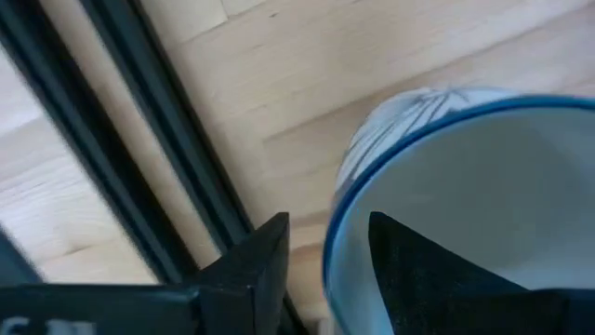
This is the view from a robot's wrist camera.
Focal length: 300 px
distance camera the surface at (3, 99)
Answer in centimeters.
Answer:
16.8 cm
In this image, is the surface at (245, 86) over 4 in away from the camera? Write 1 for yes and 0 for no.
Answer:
1
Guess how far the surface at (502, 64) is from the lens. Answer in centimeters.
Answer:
14.2 cm
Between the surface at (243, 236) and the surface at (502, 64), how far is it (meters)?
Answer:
0.164 m
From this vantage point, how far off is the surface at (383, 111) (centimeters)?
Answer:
14.7 cm
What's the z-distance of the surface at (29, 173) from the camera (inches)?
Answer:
7.2 in
